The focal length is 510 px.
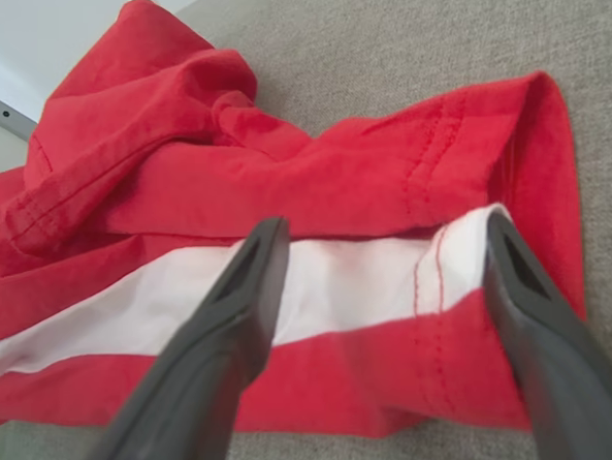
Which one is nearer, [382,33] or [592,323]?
[592,323]

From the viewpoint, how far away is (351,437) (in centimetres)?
13.0

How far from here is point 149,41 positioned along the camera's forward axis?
0.787 ft

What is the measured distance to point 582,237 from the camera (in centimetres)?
10.1

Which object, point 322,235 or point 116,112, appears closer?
point 322,235

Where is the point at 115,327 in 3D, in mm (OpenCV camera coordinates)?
(-69, 35, 202)

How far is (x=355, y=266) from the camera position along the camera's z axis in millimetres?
125

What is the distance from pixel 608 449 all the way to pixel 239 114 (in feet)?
0.472

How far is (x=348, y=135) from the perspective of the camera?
0.434ft

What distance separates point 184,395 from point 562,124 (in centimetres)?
9.8

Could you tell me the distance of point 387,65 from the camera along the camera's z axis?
0.597ft

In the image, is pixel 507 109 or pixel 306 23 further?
pixel 306 23

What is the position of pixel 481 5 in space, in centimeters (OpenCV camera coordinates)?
(5.7, -7.4, 15.8)

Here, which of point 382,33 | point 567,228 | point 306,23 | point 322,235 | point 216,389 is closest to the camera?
point 216,389

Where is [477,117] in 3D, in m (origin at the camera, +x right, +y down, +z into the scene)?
(0.040, -0.027, 0.114)

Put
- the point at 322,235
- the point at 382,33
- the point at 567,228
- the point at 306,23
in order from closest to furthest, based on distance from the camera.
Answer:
the point at 567,228 < the point at 322,235 < the point at 382,33 < the point at 306,23

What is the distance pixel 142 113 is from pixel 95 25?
710 mm

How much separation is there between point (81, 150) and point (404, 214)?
143 mm

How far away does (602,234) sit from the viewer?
98 millimetres

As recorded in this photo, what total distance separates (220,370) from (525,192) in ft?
0.245

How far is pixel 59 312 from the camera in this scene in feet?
0.694

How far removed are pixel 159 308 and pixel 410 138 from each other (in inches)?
4.42

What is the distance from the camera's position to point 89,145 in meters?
0.206
